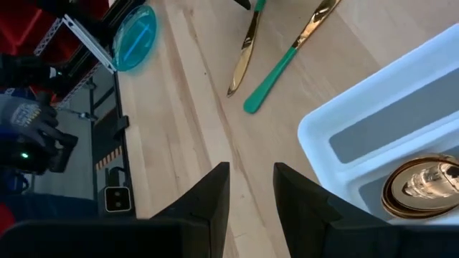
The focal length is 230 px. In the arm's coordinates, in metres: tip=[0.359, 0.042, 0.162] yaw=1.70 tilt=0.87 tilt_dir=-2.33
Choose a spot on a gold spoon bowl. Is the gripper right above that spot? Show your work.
Gold spoon bowl: at (422, 187)
Spot straight below the gripper: (330, 182)
Offset right in the image ≈ 0.066 m
Offset up in the image ≈ -0.007 m
Image right, in the arm's axes = (cos(yaw), sin(yaw)) = (cos(1.70), sin(1.70)) = (-0.129, 0.992)
Image up, in the arm's axes = (-sin(yaw), cos(yaw)) = (-0.992, -0.129)
Move = offset right × image right + offset up × image up = 0.066 × (-0.129, 0.992) + (-0.007) × (-0.992, -0.129) = (-0.002, 0.066) m
Target = tip + move = (0.359, 0.042) + (-0.002, 0.066) = (0.357, 0.108) m
Distance to move = √((-0.002)² + 0.066²) = 0.066 m
Lined up (within 0.02 m)? 0.066 ≥ 0.02, so no
